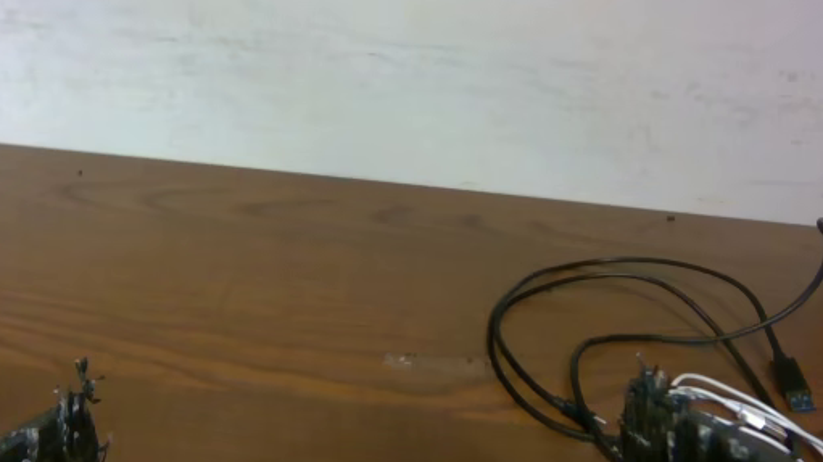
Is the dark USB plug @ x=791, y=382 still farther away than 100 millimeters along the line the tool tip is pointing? yes
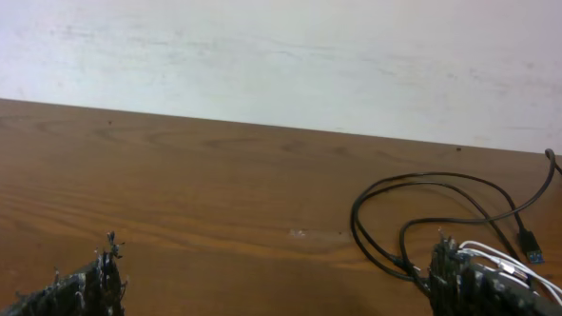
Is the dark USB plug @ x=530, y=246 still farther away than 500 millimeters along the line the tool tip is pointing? no
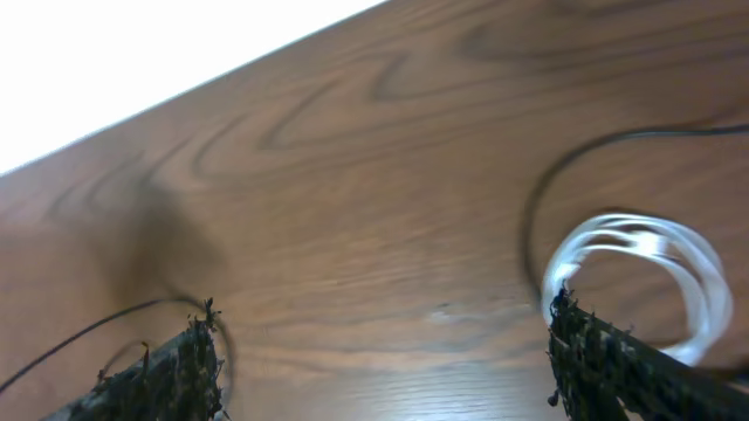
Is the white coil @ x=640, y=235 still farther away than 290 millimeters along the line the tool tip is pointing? no
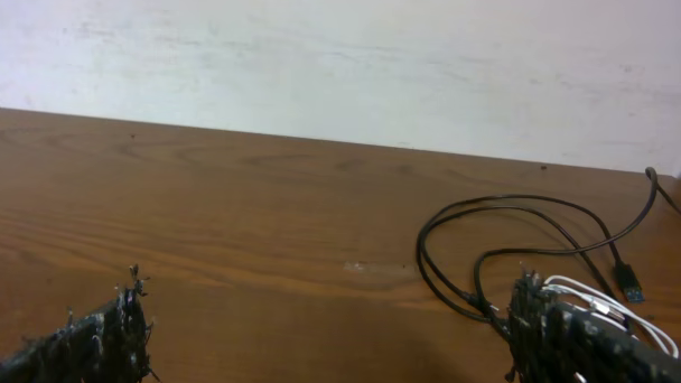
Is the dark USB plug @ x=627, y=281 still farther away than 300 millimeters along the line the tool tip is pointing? no
